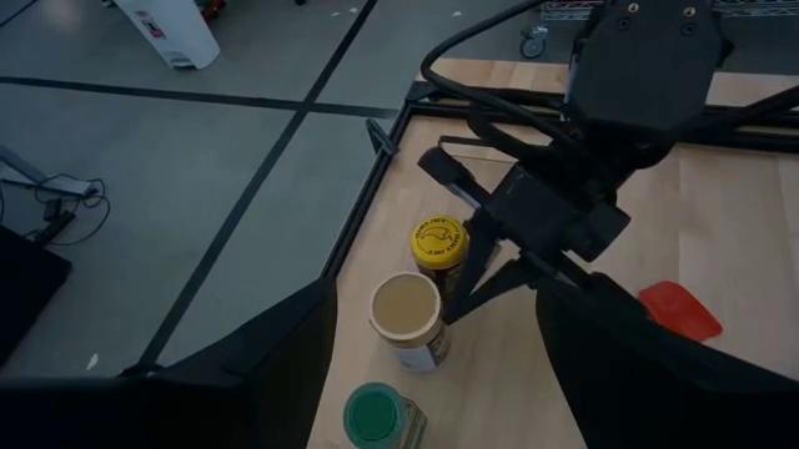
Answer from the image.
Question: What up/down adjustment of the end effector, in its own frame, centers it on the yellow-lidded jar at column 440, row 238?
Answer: Down: 7.1 cm

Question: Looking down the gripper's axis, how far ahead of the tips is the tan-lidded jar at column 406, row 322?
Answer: About 17.2 cm

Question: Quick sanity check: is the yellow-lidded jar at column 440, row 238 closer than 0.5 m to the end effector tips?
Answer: Yes

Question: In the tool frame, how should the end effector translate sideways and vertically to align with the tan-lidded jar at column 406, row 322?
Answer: Left: 0.8 cm, down: 11.9 cm

